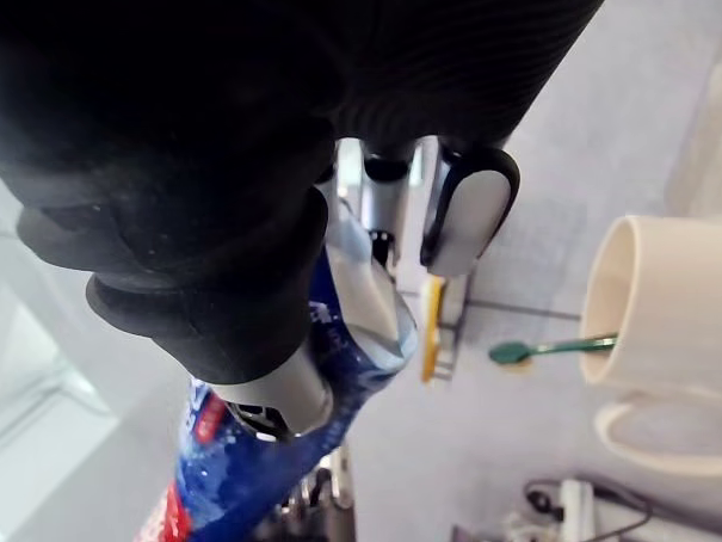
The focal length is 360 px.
Compute the depth of point (245, 418) in camera coordinates. Answer: 0.079 metres
Distance of point (520, 250) relative to the green toothbrush located at (548, 348)? Answer: 0.365 metres
In terms of depth, which comes first from the camera: the green toothbrush located at (548, 348) or point (207, 468)? Answer: Point (207, 468)
